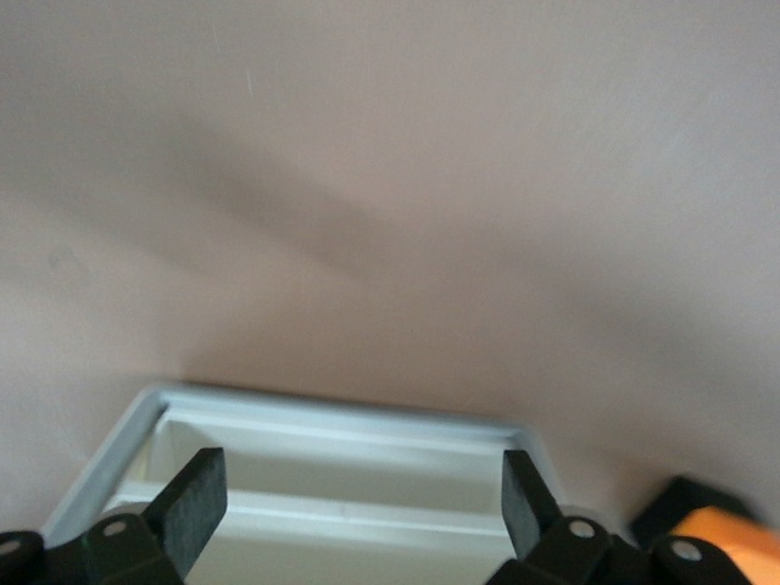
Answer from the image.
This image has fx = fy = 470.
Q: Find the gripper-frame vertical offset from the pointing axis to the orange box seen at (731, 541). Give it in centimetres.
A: The gripper's vertical error to the orange box seen at (731, 541), expressed in its own frame, is 12.4 centimetres down.
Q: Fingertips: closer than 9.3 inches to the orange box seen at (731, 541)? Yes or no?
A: No
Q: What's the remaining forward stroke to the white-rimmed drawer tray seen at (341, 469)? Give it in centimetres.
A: Around 18.1 centimetres to go.
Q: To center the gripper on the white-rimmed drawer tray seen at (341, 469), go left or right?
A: For the white-rimmed drawer tray seen at (341, 469), it's left.
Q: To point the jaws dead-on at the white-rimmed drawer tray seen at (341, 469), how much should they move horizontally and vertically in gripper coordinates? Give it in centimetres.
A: The sideways and vertical offset from the gripper's axis to the white-rimmed drawer tray seen at (341, 469) is 2.9 centimetres to the left and 8.2 centimetres down.
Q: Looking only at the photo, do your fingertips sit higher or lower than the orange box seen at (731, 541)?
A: The fingertips are higher in the photo.
